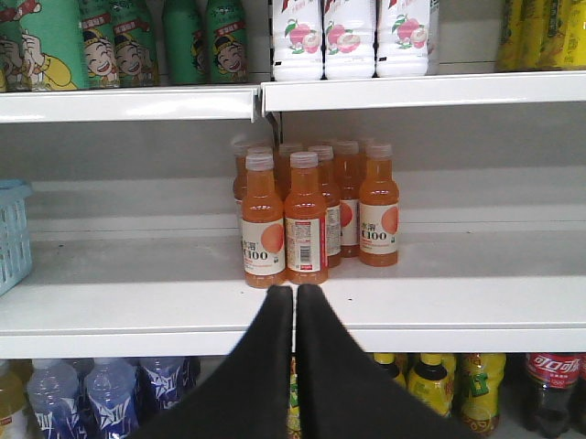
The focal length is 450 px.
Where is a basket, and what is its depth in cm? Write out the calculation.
Position in the image: (15, 241)
Edge pixels: (16, 180), (16, 283)
Span in the image = 283 - 180 = 103 px
Physical span ~ 16.0 cm
Distance from the camera = focal length * physical span / span in the image = 450 * 16.0 / 103 = 69.9 cm
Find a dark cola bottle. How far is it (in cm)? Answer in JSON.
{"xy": [552, 372], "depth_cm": 71.9}
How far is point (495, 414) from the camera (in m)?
0.755
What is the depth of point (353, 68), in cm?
55.5
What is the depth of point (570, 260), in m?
0.736
